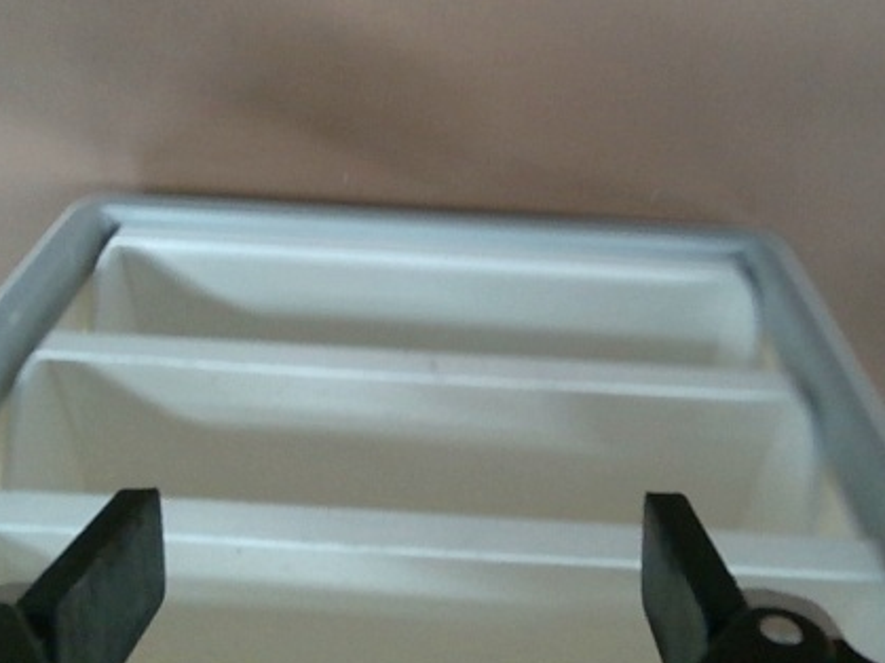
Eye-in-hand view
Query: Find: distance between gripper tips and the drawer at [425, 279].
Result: The straight-line distance between the gripper tips and the drawer at [425, 279] is 16.4 centimetres.
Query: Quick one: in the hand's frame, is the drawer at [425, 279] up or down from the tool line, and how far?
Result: The gripper's vertical error to the drawer at [425, 279], expressed in its own frame, is 2.8 centimetres up.
